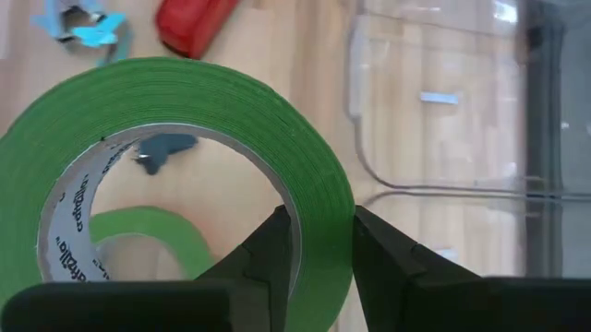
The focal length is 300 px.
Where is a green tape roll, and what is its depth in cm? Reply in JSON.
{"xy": [144, 220], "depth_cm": 22.5}
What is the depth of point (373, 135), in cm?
30.9
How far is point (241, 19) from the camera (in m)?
0.293
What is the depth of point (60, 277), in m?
0.095
